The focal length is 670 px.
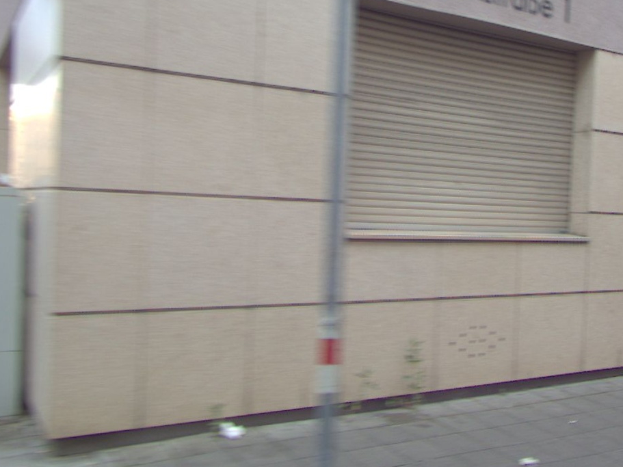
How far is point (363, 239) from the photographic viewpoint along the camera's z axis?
4.61m

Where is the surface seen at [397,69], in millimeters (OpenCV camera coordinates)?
(642, -1174, 4971)

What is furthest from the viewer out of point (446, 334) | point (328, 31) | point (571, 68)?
point (571, 68)

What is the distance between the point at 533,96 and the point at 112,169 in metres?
3.61

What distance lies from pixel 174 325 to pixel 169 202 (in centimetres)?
70

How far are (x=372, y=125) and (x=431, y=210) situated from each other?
85cm

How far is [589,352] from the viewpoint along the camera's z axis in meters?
5.84

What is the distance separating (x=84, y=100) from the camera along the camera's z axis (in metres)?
3.72

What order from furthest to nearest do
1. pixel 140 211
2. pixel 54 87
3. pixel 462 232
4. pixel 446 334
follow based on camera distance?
pixel 462 232
pixel 446 334
pixel 140 211
pixel 54 87

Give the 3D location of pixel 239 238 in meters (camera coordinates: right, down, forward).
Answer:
(-0.45, 0.03, 4.22)

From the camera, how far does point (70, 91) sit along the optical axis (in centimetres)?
367

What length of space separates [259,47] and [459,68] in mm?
1861

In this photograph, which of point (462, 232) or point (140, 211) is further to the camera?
point (462, 232)

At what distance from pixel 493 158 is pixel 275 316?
7.70 ft

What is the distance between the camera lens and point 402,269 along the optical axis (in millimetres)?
4797

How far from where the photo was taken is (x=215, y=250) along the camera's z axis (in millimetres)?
4148

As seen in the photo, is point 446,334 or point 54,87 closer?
point 54,87

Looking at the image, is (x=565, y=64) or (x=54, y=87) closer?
(x=54, y=87)

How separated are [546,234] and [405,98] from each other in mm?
1878

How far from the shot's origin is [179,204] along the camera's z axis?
4007mm

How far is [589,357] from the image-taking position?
5832 millimetres

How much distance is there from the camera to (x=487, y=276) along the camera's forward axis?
17.1ft

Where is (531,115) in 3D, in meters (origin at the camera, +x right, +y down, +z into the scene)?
(1.86, -0.96, 5.64)
